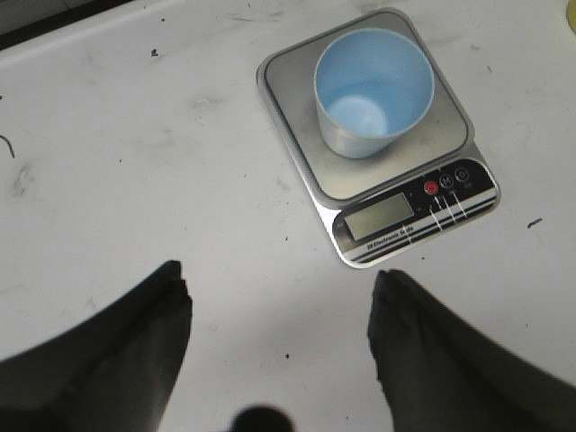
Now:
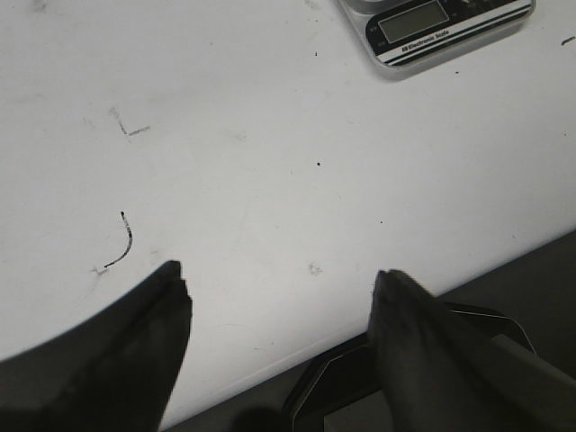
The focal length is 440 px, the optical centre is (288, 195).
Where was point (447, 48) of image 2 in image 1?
[411, 244]
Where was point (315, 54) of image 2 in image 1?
[286, 238]
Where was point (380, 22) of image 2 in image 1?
[347, 218]
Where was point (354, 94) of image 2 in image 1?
[322, 283]
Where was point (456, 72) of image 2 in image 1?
[422, 258]
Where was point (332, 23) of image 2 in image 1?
[303, 206]
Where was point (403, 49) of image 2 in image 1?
[368, 247]
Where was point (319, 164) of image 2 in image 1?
[287, 359]
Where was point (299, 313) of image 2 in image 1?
out of view
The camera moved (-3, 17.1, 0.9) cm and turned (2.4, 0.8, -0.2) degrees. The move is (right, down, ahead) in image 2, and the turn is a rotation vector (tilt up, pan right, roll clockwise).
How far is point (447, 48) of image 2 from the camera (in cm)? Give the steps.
Match in image 1: (411, 244)
Lens distortion: small
Corrected for the turn = (411, 244) rotated by (-2.4, -0.8, 0.2) degrees = (405, 263)
Parallax in y = 263 − 48 = 215 px
Pixels from centre = 263 − 195 = 68 px
Depth = (focal length × move down − pixels from centre × move ahead) ÷ parallax = (440 × 17.1 − 68 × 0.9) ÷ 215 = (7524 − 61.2) ÷ 215 = 7462.8 ÷ 215 = 34.7 cm
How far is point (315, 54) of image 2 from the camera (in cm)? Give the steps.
Match in image 1: (286, 238)
Lens distortion: small
Corrected for the turn = (286, 238) rotated by (-2.4, -0.8, 0.2) degrees = (280, 257)
Parallax in y = 257 − 54 = 203 px
Pixels from centre = 257 − 195 = 62 px
Depth = (focal length × move down − pixels from centre × move ahead) ÷ parallax = (440 × 17.1 − 62 × 0.9) ÷ 203 = (7524 − 55.8) ÷ 203 = 7468.2 ÷ 203 = 36.8 cm
